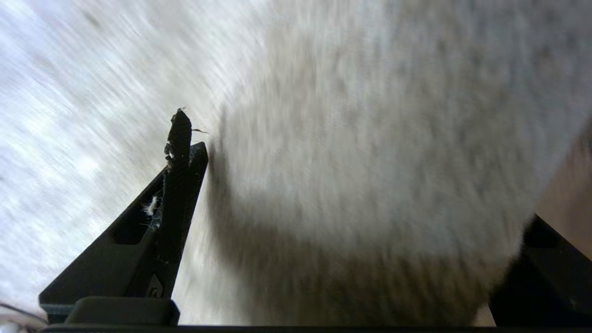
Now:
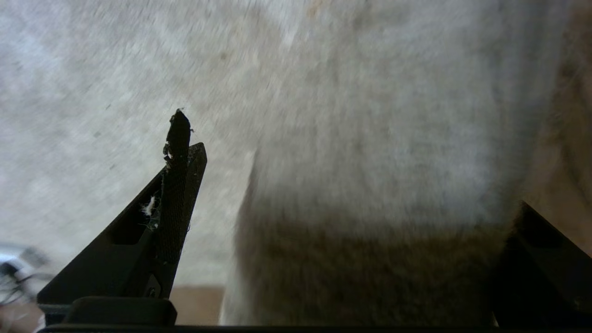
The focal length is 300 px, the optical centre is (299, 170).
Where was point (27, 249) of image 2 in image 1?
out of view
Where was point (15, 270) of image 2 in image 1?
out of view
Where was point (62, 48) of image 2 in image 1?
out of view
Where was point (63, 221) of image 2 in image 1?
out of view
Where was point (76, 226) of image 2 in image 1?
out of view
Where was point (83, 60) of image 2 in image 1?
out of view
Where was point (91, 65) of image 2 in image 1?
out of view
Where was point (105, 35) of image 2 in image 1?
out of view
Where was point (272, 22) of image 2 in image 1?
out of view
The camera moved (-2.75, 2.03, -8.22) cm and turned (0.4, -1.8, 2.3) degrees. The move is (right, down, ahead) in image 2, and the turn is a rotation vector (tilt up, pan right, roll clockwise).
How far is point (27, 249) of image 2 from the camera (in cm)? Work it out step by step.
Match in image 1: out of view, so can't triangulate
Depth ≈ 63.3 cm
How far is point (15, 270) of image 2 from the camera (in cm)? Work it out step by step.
Match in image 1: out of view, so can't triangulate
Depth ≈ 63.6 cm
